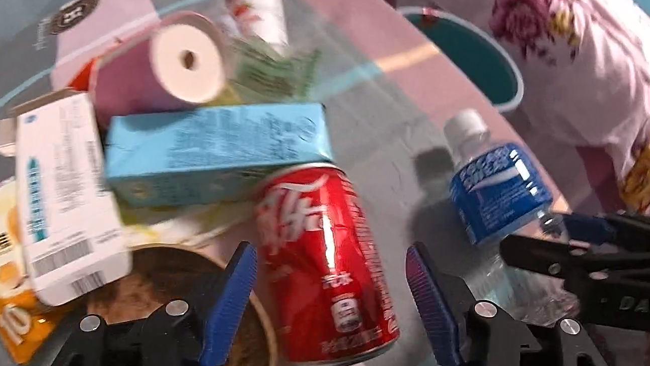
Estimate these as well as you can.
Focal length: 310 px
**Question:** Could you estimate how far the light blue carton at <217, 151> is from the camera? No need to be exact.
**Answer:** about 14 centimetres

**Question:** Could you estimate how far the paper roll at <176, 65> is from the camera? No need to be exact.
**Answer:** about 13 centimetres

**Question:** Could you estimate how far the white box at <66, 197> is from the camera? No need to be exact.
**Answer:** about 11 centimetres

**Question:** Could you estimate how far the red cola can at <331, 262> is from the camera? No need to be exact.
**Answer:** about 13 centimetres

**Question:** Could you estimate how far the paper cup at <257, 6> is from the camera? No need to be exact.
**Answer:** about 20 centimetres

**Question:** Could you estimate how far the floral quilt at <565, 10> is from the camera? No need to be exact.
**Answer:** about 37 centimetres

